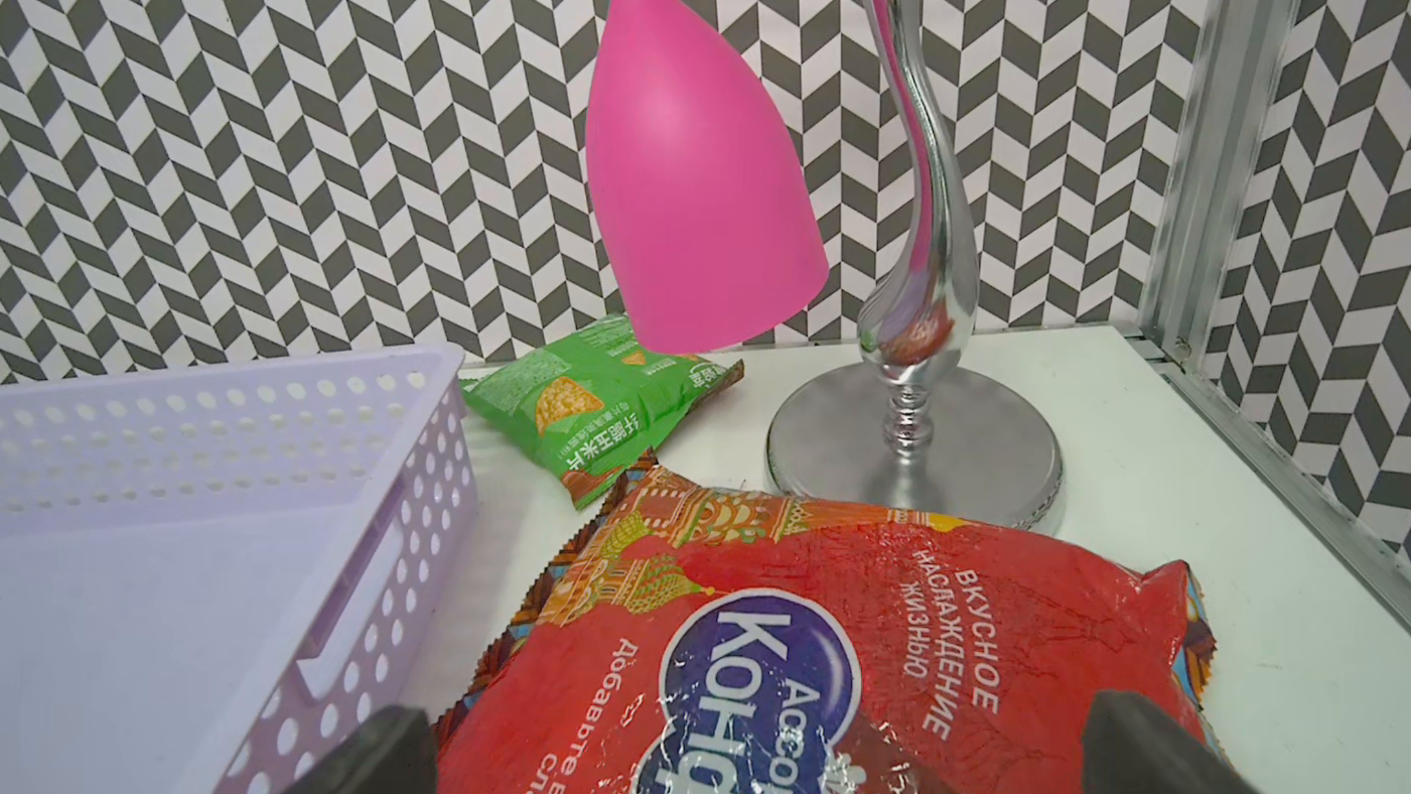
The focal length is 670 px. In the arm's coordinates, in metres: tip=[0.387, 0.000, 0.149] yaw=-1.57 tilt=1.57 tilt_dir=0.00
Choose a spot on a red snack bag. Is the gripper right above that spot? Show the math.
Red snack bag: pixel (782, 713)
Going straight down, the gripper lands: below the image
Error right in the image ≈ 0.010 m
Error up in the image ≈ 0.067 m
Image right, in the arm's axes = (cos(yaw), sin(yaw)) = (cos(-1.57), sin(-1.57)) = (0.001, -1.000)
Image up, in the arm's axes = (-sin(yaw), cos(yaw)) = (1.000, 0.001)
Move = error right * image right + error up * image up = 0.010 * (0.001, -1.000) + 0.067 * (1.000, 0.001) = (0.067, -0.010) m
Target = tip + move = (0.387, 0.000) + (0.067, -0.010) = (0.454, -0.010) m
Length of the move = sqrt(0.067^2 + (-0.010)^2) = 0.068 m
Lined up (within 0.02 m)? 0.068 >= 0.02, so no
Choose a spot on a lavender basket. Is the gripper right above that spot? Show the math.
Lavender basket: pixel (56, 608)
Going straight down, the gripper lands: below the image
Error right in the image ≈ -0.317 m
Error up in the image ≈ 0.159 m
Image right, in the arm's axes = (cos(yaw), sin(yaw)) = (cos(-1.57), sin(-1.57)) = (0.001, -1.000)
Image up, in the arm's axes = (-sin(yaw), cos(yaw)) = (1.000, 0.001)
Move = error right * image right + error up * image up = -0.317 * (0.001, -1.000) + 0.159 * (1.000, 0.001) = (0.159, 0.317) m
Target = tip + move = (0.387, 0.000) + (0.159, 0.317) = (0.546, 0.317) m
Length of the move = sqrt(0.159^2 + 0.317^2) = 0.355 m
Lined up (within 0.02 m)? 0.355 >= 0.02, so no
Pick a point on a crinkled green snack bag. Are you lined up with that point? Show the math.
Crinkled green snack bag: pixel (587, 402)
Going straight down, the gripper lands: below the image
Error right in the image ≈ -0.082 m
Error up in the image ≈ 0.252 m
Image right, in the arm's axes = (cos(yaw), sin(yaw)) = (cos(-1.57), sin(-1.57)) = (0.001, -1.000)
Image up, in the arm's axes = (-sin(yaw), cos(yaw)) = (1.000, 0.001)
Move = error right * image right + error up * image up = -0.082 * (0.001, -1.000) + 0.252 * (1.000, 0.001) = (0.252, 0.082) m
Target = tip + move = (0.387, 0.000) + (0.252, 0.082) = (0.639, 0.082) m
Length of the move = sqrt(0.252^2 + 0.082^2) = 0.265 m
Lined up (within 0.02 m)? 0.265 >= 0.02, so no
